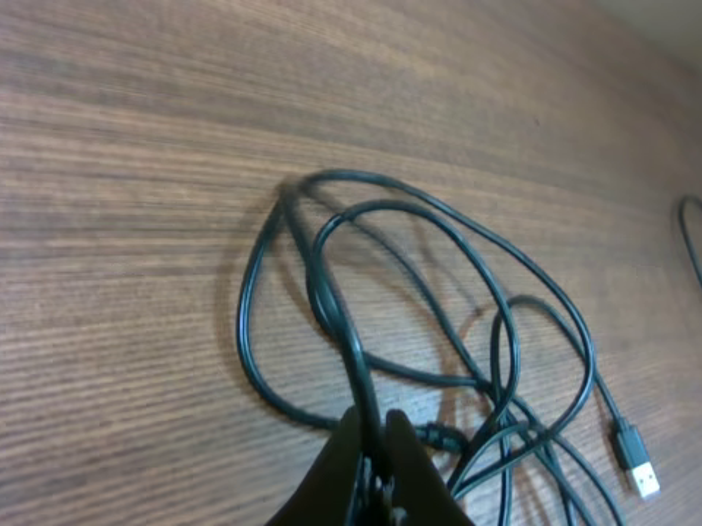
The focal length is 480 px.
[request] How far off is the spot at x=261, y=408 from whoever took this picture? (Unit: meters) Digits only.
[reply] 0.136
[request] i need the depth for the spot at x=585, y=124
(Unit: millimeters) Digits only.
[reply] 346
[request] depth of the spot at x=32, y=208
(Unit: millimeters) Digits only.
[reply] 124
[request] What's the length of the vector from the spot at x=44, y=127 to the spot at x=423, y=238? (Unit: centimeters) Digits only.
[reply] 13.4
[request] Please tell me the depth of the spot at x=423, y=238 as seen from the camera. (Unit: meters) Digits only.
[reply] 0.199
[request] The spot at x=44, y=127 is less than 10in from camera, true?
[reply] yes
